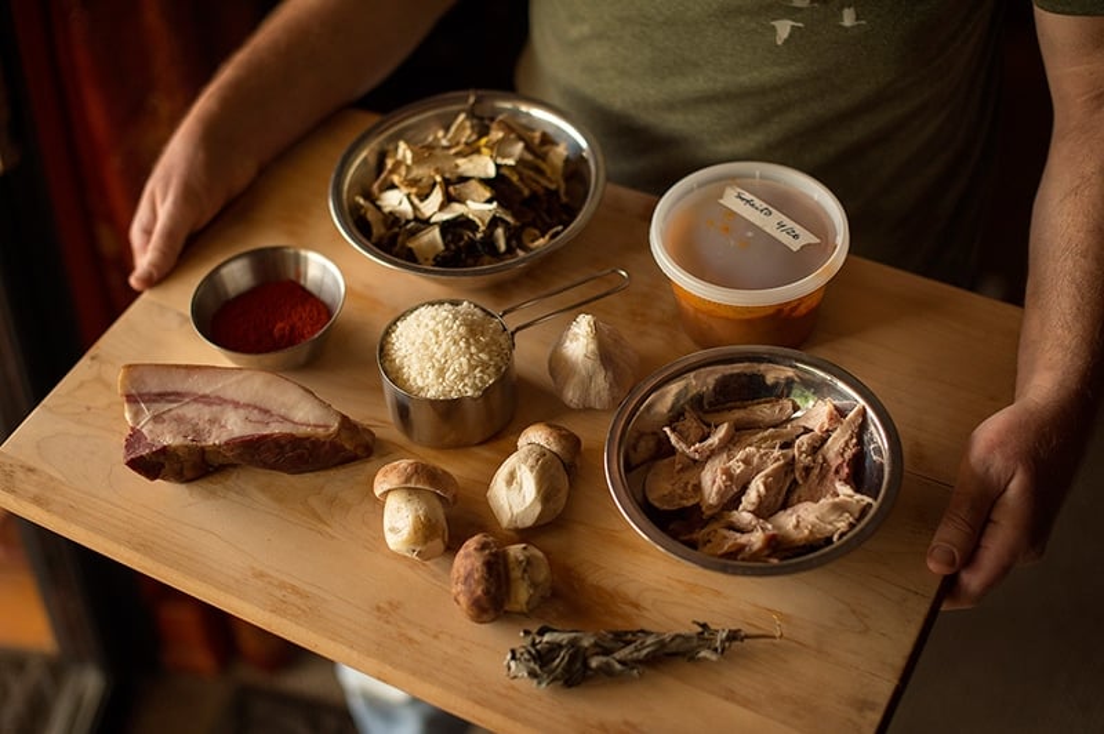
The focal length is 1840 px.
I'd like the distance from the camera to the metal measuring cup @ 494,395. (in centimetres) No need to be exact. around 105 centimetres
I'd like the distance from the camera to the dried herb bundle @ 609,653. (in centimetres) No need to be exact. around 96 centimetres
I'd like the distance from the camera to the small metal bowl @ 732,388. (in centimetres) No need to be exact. around 106 centimetres
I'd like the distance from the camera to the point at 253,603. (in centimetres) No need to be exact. around 100 centimetres
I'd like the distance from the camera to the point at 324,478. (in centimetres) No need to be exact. around 106 centimetres
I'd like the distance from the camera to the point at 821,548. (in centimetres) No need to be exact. around 99 centimetres
